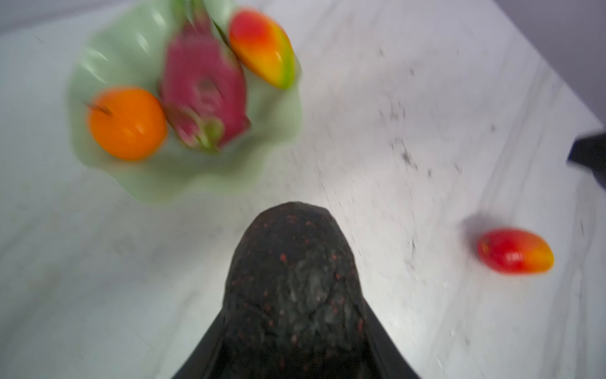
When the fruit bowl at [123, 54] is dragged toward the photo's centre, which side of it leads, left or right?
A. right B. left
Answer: A.
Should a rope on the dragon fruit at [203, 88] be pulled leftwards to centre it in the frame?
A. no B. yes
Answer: A.
